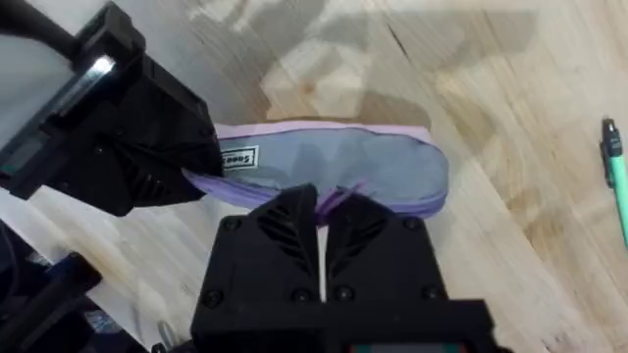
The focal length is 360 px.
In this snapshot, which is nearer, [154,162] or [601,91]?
[154,162]

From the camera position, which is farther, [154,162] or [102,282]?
[102,282]

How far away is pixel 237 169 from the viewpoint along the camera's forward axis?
276mm

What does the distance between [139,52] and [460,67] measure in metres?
0.242

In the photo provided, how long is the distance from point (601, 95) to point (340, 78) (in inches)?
8.61

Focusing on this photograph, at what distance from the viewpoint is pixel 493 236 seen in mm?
354

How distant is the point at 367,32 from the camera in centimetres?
29.7

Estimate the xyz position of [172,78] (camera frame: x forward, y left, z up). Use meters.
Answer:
(0.216, 0.088, 0.056)

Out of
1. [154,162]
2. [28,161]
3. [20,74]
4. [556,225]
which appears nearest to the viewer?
[20,74]

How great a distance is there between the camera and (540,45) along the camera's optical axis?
0.290 meters

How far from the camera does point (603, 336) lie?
38.5cm

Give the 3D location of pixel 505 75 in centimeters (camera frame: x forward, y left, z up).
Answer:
(30.0, -15.7, 8.0)

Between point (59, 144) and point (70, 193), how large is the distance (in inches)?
1.56

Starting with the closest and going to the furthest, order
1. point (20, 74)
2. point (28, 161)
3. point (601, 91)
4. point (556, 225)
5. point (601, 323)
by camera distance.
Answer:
point (20, 74)
point (28, 161)
point (601, 91)
point (556, 225)
point (601, 323)

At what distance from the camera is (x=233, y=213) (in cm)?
36.9

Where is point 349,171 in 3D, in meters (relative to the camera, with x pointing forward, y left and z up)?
(0.230, -0.020, 0.000)

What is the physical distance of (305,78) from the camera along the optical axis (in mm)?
315

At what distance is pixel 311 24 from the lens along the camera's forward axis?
0.299 metres

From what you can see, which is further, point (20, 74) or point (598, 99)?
point (598, 99)

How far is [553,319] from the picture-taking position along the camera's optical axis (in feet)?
1.255

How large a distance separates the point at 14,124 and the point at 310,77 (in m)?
0.209

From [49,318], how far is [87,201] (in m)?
0.249

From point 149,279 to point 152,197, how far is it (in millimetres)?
221
